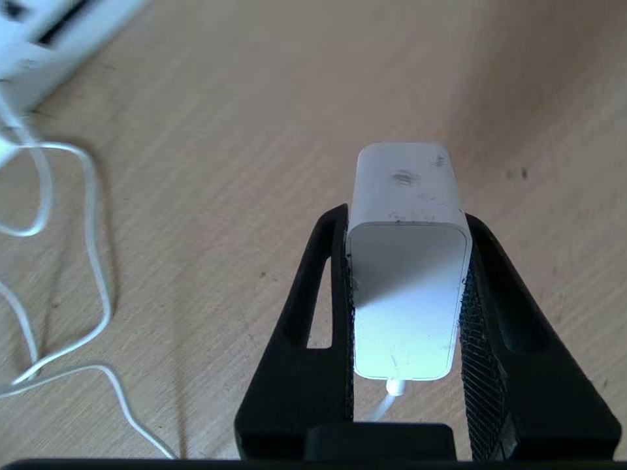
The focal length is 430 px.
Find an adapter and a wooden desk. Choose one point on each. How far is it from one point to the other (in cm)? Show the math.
Adapter: at (407, 261), depth ~ 10.2 cm
Wooden desk: at (598, 195), depth ~ 18.6 cm
Offset in the image plane ~ 9.6 cm
Depth offset = 18.6 - 10.2 = 8.4 cm
Distance = sqrt(offset in the image plane**2 + depth offset**2) = sqrt(9.6**2 + 8.4**2) = 12.8 cm
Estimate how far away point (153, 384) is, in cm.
23.5
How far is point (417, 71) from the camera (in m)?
0.188
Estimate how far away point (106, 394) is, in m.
0.238
